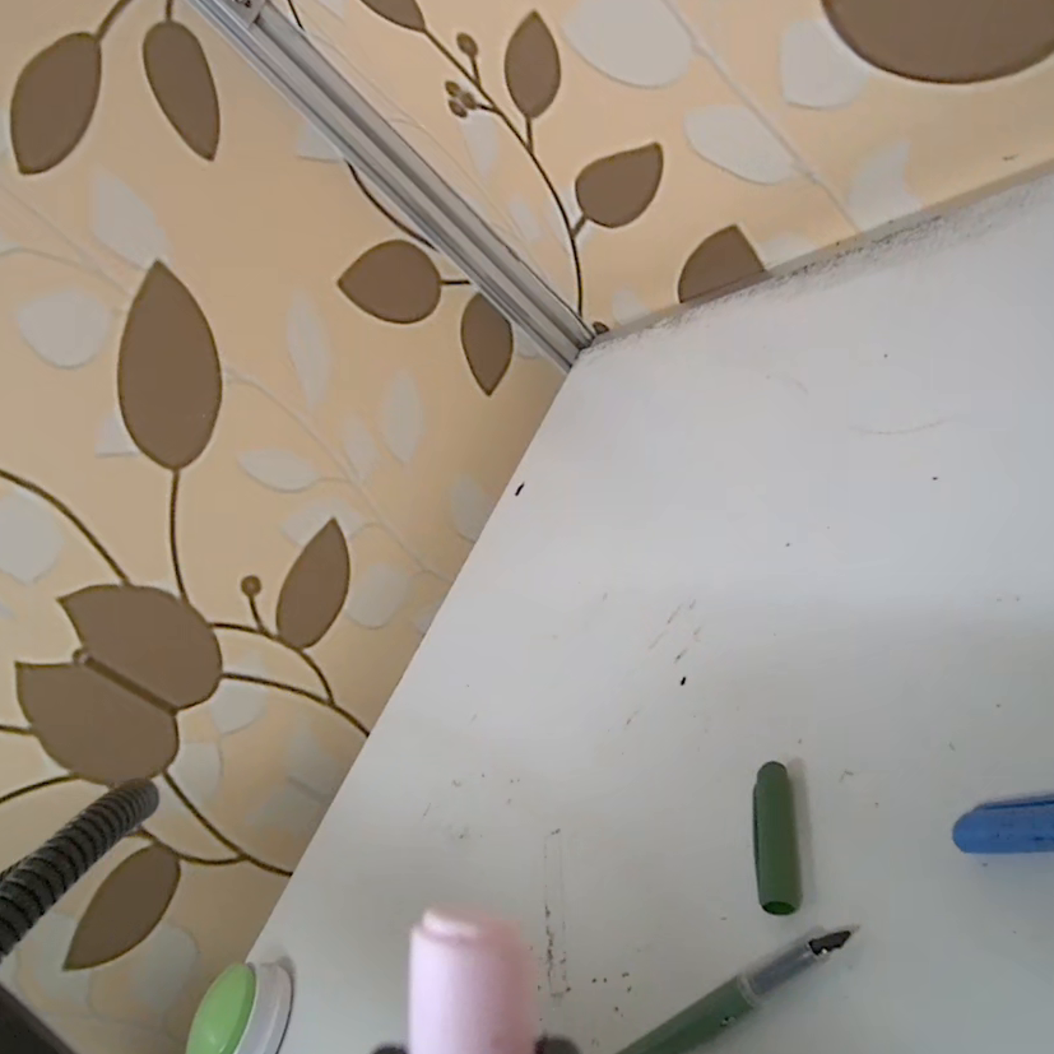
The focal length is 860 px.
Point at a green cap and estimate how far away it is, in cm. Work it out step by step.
Location: (776, 839)
Endpoints: (769, 762), (781, 915)
Span in the image = sqrt((781 - 769)**2 + (915 - 762)**2) = 153 px
Actual span ~ 5.8 cm
Depth = focal length * actual span / span in the image = 860 * 5.8 / 153 = 32.6 cm
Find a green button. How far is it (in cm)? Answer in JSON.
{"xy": [232, 1024], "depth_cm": 56.5}
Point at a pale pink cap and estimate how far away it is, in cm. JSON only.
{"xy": [468, 998], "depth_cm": 8.9}
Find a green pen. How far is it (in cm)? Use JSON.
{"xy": [713, 1011], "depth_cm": 31.8}
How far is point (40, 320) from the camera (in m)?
0.655
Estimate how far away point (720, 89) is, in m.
0.534
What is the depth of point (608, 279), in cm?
75.3
